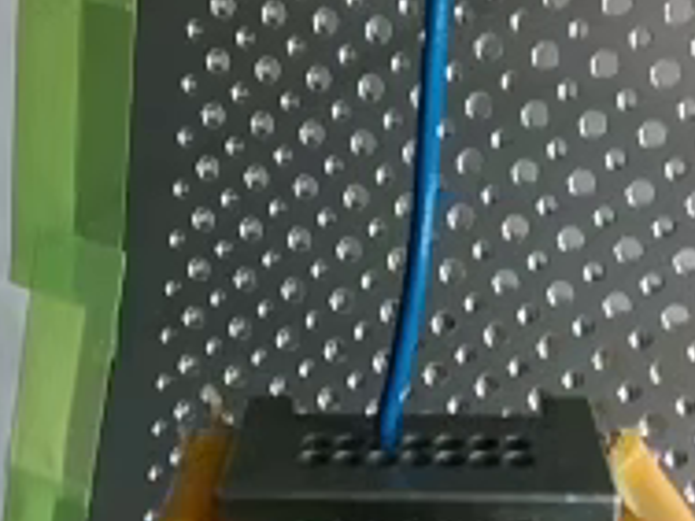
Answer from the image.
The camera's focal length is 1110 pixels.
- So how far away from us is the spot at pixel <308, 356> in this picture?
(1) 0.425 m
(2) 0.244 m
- 1
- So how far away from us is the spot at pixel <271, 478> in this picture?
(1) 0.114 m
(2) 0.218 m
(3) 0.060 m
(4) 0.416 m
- 1
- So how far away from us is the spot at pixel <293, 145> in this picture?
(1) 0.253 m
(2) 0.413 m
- 2
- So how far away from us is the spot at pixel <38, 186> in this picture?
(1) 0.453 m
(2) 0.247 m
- 1
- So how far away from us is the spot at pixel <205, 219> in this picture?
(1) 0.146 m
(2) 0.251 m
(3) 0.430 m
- 3
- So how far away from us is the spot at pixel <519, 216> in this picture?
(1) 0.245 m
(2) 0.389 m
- 2
